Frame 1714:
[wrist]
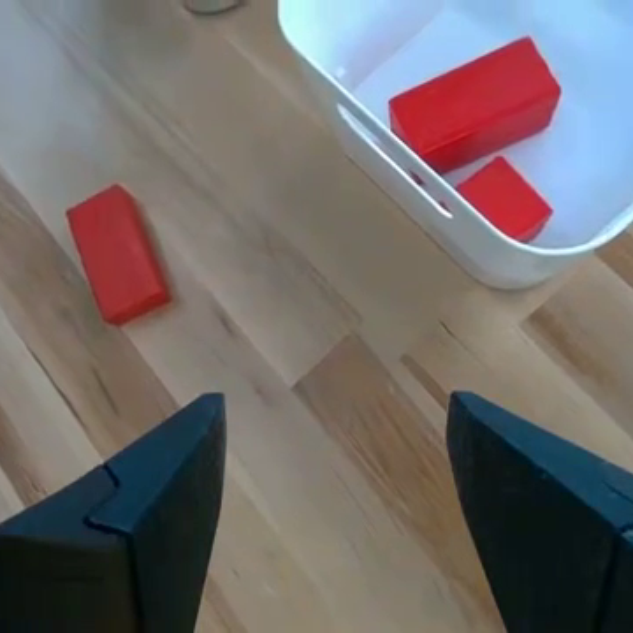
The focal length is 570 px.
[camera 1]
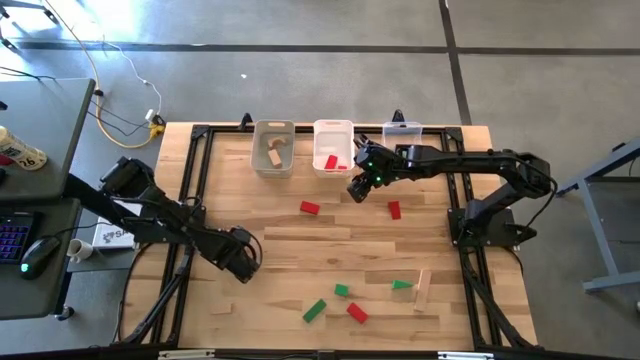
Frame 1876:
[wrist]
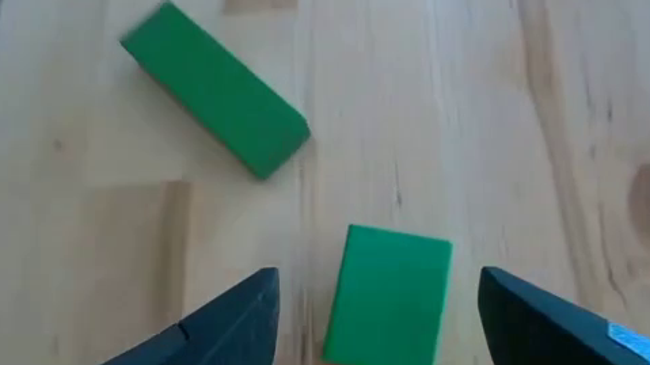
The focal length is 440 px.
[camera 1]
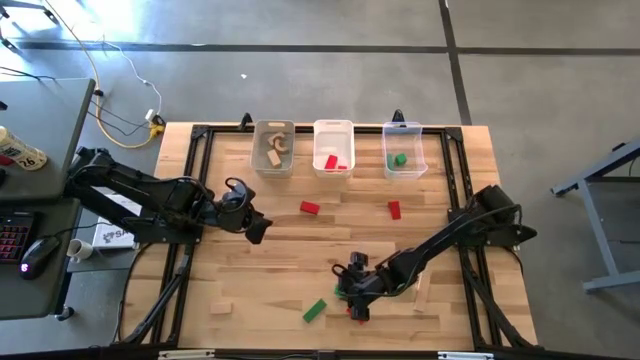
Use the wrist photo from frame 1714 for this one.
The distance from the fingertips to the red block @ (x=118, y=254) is 0.191 m.
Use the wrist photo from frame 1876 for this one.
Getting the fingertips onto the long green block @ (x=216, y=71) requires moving 0.055 m left, 0.047 m up and 0.065 m forward.
